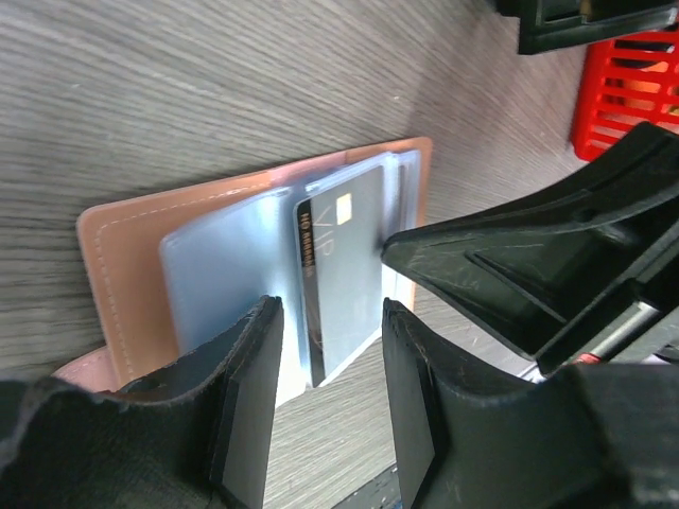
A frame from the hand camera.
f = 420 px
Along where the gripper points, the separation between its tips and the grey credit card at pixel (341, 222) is 3 cm.
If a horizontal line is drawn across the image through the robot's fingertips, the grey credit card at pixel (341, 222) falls above it.
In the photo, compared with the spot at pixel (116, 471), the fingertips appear higher.
